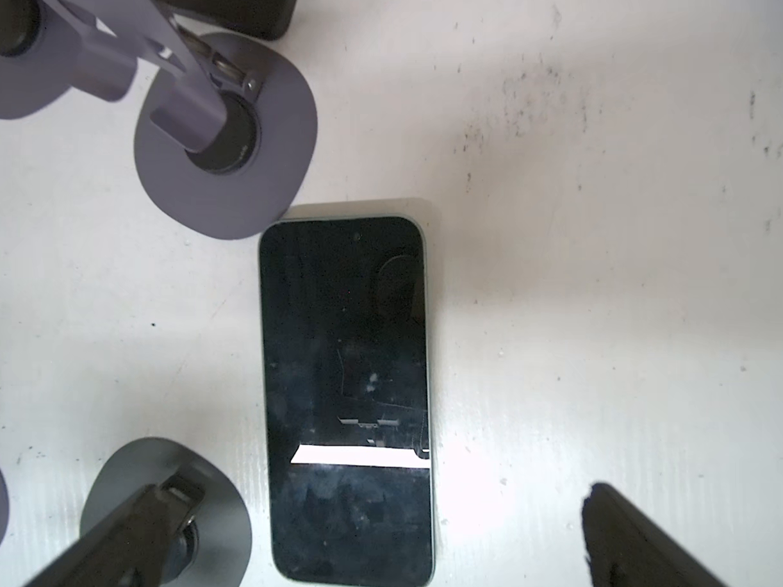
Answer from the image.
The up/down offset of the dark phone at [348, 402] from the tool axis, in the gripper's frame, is 4.8 cm down.
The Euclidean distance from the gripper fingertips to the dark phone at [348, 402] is 9.6 cm.
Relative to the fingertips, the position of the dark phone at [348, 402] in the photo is higher.
